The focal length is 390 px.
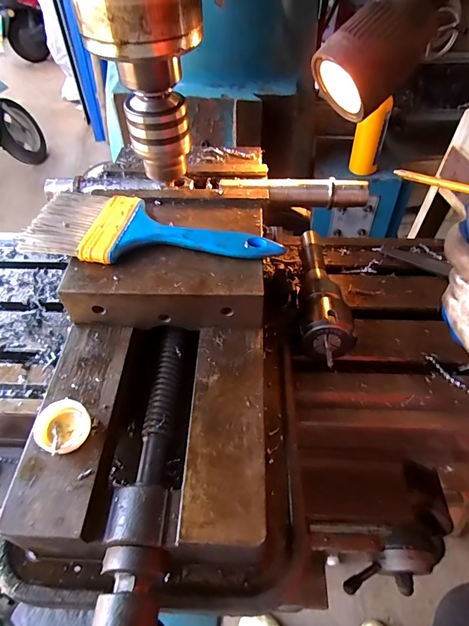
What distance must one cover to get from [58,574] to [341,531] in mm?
254

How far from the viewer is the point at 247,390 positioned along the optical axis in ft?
0.890

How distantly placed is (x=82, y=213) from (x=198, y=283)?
0.401 feet

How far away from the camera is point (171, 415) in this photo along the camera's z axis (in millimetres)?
286

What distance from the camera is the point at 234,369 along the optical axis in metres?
0.282

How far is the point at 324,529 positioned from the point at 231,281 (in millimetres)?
266

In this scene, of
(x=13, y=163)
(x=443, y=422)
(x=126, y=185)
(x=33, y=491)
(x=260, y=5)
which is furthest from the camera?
(x=13, y=163)

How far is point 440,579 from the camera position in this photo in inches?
43.27

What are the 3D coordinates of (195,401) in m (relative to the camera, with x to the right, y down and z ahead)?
(-0.027, 0.061, 0.266)

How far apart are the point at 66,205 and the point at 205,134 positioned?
40.5 cm

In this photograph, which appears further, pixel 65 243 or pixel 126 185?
pixel 126 185

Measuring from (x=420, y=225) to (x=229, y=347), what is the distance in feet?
5.250

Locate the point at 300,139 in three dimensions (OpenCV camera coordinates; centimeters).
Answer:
(11.7, -30.9, 68.6)

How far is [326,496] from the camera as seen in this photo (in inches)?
14.65

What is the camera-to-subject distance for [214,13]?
0.559 m

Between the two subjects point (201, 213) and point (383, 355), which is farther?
point (383, 355)

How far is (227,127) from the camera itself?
2.151 ft

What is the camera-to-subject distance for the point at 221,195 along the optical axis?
34.5 centimetres

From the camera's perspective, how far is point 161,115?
0.985ft

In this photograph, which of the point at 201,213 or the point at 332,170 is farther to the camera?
the point at 332,170

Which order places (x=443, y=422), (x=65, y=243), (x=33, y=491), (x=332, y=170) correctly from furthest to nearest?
(x=332, y=170)
(x=443, y=422)
(x=65, y=243)
(x=33, y=491)

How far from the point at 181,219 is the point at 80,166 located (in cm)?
231.1

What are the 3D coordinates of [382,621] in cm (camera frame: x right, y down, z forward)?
(39.0, 81.6, 101.8)
